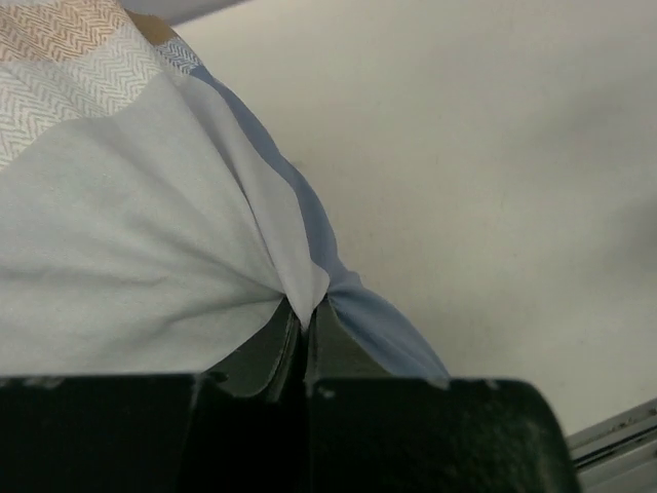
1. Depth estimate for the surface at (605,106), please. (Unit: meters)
That's 0.542 m.
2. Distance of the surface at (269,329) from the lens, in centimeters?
10.4 cm or so.
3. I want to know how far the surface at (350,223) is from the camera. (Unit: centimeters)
It's roughly 51.9 cm from the lens.
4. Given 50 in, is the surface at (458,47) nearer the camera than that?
Yes.
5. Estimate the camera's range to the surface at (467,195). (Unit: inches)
Roughly 20.6 in from the viewpoint.
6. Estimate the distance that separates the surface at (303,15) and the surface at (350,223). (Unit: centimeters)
Just about 31.5 cm.
